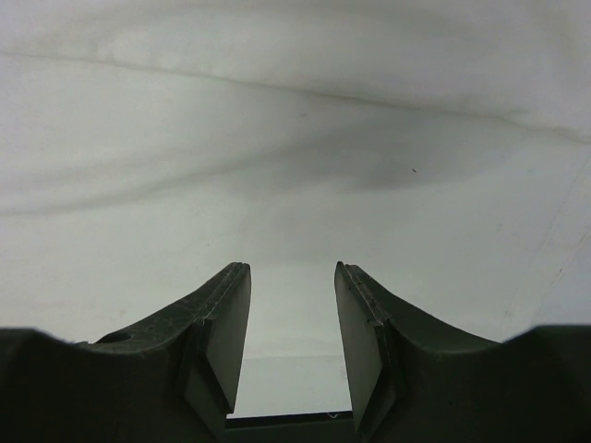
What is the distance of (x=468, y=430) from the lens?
46 millimetres

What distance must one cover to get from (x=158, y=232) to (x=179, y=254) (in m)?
0.018

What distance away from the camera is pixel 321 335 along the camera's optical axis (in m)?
0.246

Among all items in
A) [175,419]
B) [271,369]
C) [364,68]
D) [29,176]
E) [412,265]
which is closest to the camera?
[175,419]

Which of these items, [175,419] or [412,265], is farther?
[412,265]

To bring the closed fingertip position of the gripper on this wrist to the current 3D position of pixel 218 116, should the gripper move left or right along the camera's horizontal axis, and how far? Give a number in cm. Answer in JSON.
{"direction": "left", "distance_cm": 2.9}

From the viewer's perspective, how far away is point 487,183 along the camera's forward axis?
0.181m

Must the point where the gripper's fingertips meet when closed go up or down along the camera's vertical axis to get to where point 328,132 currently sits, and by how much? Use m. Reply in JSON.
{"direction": "up", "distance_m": 0.058}

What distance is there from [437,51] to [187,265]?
0.161m

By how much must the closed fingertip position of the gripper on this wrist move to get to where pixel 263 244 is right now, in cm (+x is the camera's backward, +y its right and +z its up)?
(-4.9, -1.3, 0.6)

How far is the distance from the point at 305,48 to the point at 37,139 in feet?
0.403

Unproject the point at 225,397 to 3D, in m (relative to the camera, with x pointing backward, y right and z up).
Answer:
(-0.103, -0.019, -0.050)

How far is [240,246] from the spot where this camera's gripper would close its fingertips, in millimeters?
56

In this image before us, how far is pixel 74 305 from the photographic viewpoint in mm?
219

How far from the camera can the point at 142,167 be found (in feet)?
0.552

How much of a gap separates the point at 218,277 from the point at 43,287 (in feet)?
0.498

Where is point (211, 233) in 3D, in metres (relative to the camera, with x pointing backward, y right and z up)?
(-0.192, -0.044, -0.007)

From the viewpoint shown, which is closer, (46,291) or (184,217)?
(184,217)

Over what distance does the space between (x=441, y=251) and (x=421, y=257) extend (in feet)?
0.039

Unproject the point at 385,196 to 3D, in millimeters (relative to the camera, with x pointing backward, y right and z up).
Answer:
(-183, 46, 12)

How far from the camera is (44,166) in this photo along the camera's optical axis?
16.6cm

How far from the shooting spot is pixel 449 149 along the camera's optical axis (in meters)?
0.170

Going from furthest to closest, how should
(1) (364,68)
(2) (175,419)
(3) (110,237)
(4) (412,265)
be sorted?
(4) (412,265) → (3) (110,237) → (1) (364,68) → (2) (175,419)

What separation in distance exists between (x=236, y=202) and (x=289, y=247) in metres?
0.040

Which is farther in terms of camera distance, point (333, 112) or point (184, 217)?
point (184, 217)

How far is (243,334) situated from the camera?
13.9 centimetres

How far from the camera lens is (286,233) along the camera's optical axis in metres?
0.194
